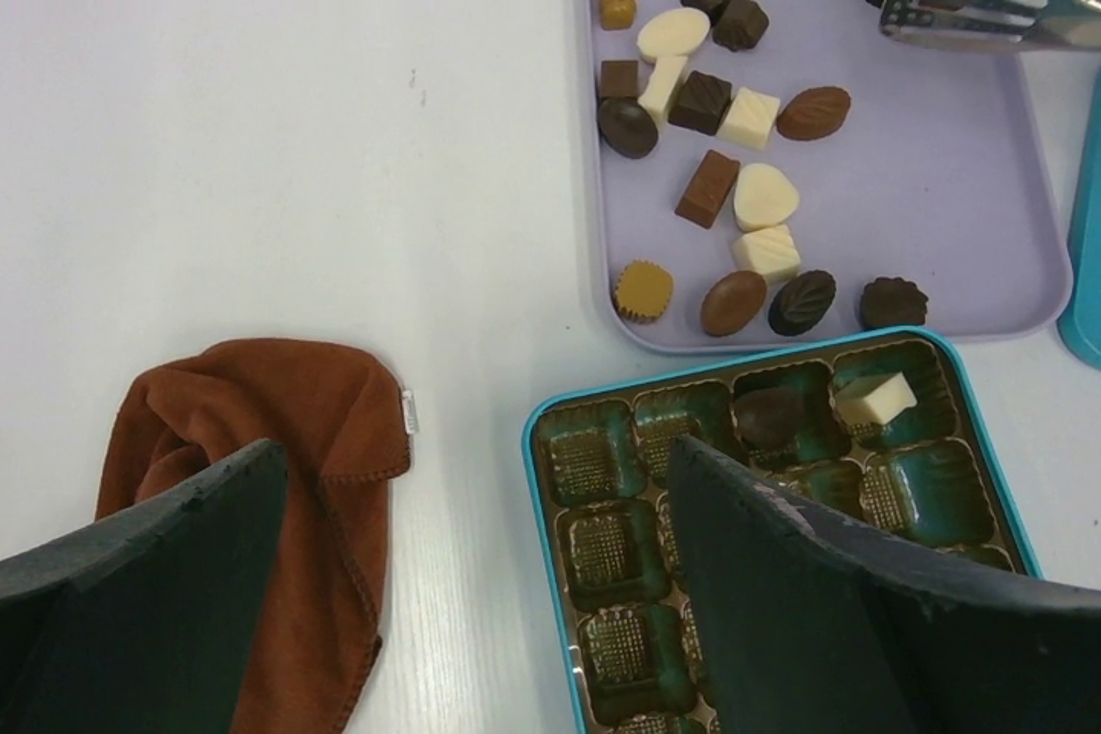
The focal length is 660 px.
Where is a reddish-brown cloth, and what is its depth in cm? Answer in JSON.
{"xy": [303, 393], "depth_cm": 34.7}
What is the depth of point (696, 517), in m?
0.127
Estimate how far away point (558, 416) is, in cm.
29.5
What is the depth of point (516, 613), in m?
0.315
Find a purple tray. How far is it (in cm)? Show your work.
Location: (924, 210)
Opposite edges: (600, 184), (1041, 160)
Size in pixels = √((1041 - 600)² + (184 - 160)²) = 442 px
Real size ≈ 22.1 cm
Distance = focal length × real size / size in pixels = 660 × 22.1 / 442 = 33.0 cm
